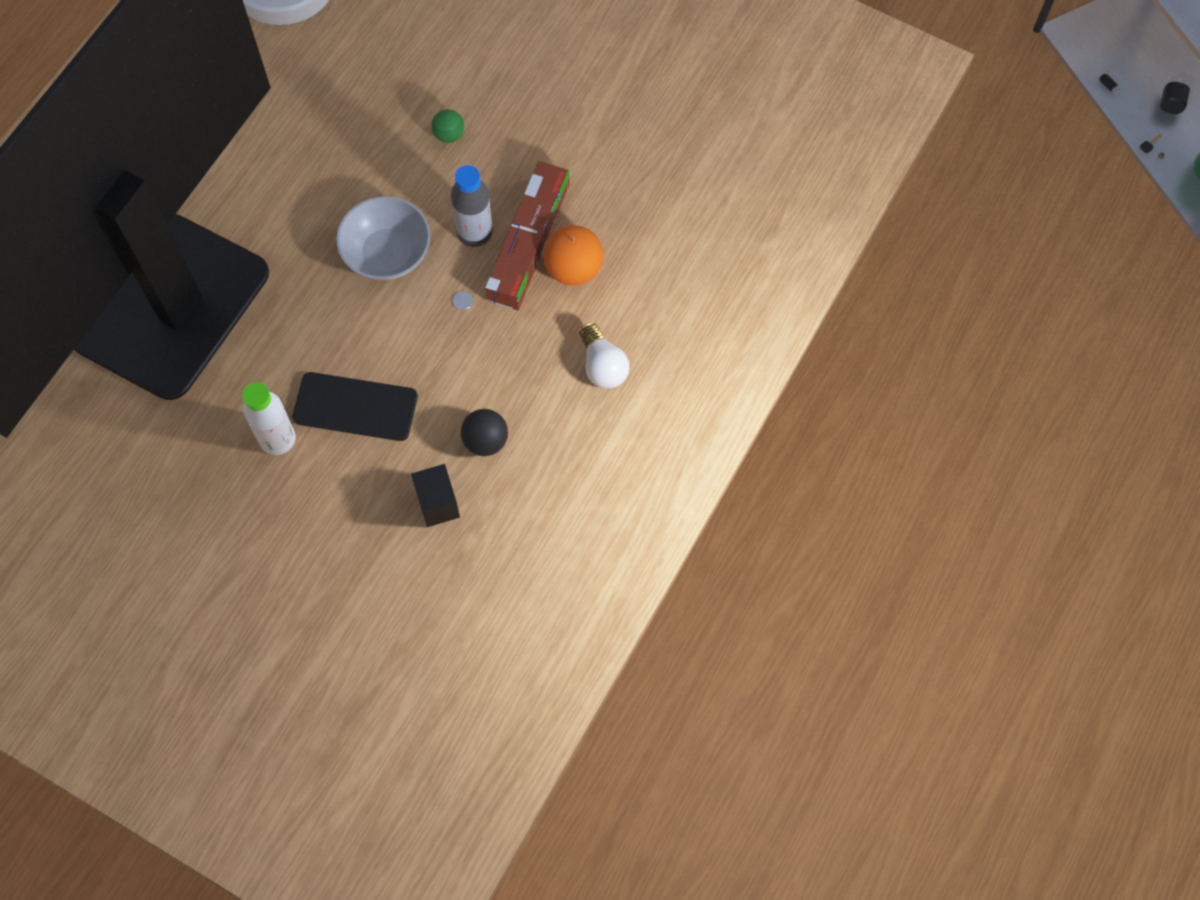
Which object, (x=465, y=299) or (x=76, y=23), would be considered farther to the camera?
(x=76, y=23)

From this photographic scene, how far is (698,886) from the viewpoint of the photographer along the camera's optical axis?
7.388 feet

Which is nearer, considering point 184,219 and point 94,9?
point 184,219

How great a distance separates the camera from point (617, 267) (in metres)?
1.943

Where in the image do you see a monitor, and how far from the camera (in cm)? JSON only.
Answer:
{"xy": [120, 201], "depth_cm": 165.1}

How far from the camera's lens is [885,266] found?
2.634 metres

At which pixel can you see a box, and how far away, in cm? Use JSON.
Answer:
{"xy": [527, 236], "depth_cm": 191.6}

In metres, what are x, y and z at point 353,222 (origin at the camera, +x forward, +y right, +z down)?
(1.937, -0.310, -0.286)

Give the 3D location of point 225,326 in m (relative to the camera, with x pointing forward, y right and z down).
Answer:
(1.896, -0.461, -0.152)

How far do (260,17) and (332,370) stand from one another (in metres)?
0.528

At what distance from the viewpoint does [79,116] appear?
1.543 metres

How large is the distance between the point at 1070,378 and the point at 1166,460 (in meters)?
0.202

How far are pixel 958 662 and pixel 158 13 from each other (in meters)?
1.501

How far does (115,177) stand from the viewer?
1656mm

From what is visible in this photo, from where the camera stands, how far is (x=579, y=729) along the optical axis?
172.6cm

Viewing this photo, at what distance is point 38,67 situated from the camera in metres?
2.767

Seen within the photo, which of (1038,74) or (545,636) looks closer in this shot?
(545,636)

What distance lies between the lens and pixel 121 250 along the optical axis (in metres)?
1.727

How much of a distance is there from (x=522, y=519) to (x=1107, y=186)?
1425 millimetres
